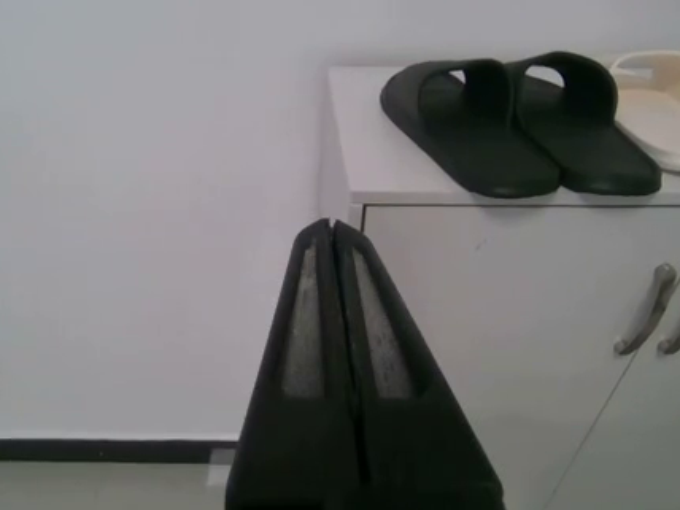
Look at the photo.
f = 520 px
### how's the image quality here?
It's a bit soft and low on detail, but readable.

### distance from camera to the cabinet door seen at (x=499, y=350)? (Unit: mm) Just the number.
373

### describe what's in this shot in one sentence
A black gripper points toward a white cabinet with dark slide sandals and a cream-coloured item on top, next to a plain pale wall.

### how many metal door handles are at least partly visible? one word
Two

### Depth-wise, point (x=666, y=235) or point (x=264, y=145): which comes first?
point (x=666, y=235)

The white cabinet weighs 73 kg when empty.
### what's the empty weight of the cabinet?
73 kg

